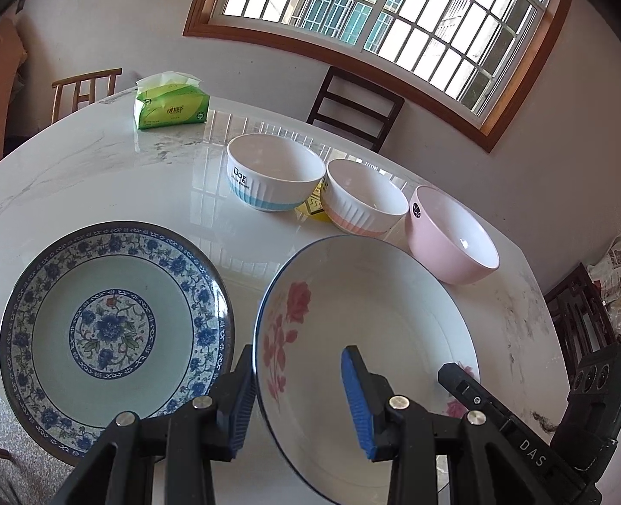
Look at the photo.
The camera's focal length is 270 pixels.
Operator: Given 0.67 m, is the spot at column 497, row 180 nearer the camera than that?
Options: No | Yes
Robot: No
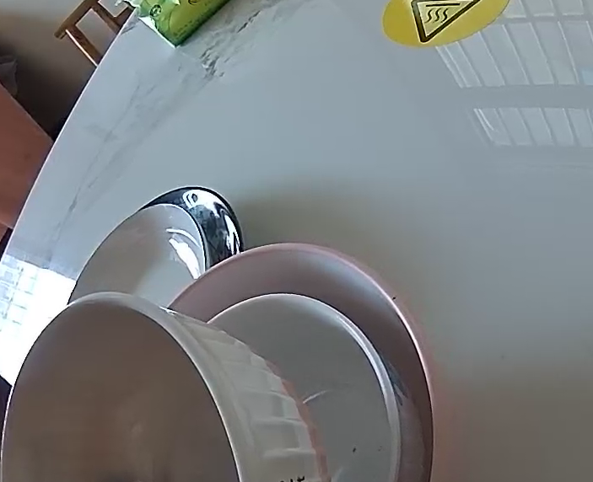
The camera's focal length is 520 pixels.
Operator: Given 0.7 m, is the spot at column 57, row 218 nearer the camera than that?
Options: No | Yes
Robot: Yes
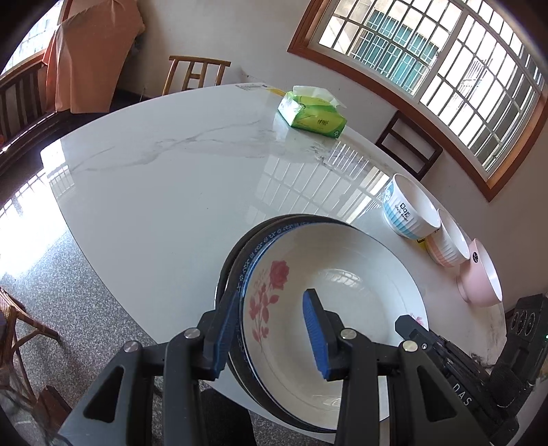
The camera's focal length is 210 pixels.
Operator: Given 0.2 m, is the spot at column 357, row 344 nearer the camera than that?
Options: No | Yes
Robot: Yes
